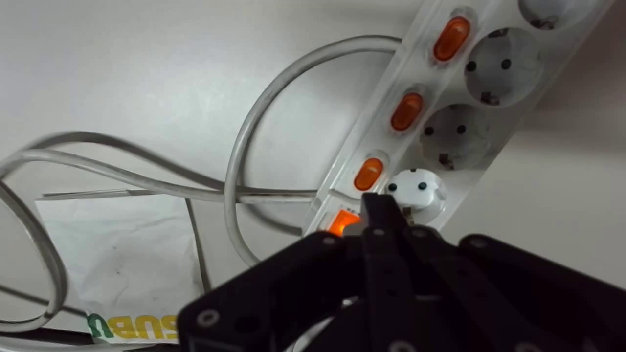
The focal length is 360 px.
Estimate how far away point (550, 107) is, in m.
0.239
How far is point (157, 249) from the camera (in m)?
0.300
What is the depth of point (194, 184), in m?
0.280
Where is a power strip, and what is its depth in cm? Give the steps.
Pixel: (485, 52)
Edges: (389, 64), (502, 149)
Span in the image = sqrt((502 - 389)^2 + (149 - 64)^2) = 141 px
Physical span ≈ 8.0 cm
Depth = focal length * physical span / span in the image = 360 * 8.0 / 141 = 20.4 cm
